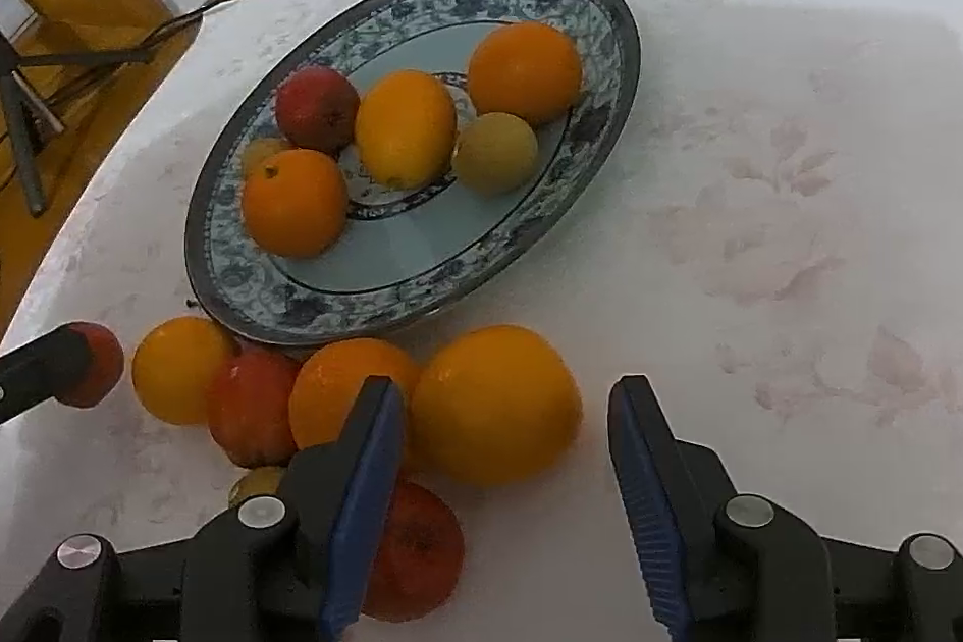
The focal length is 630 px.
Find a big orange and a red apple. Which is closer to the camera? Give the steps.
Big orange: pixel (295, 198), depth ≈ 18.2 cm
Red apple: pixel (419, 552), depth ≈ 11.6 cm
Comparison: 11.6 < 18.2
Closer to the camera: red apple
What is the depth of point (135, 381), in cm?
16.5
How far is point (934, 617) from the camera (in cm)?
5.1
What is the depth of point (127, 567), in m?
0.066
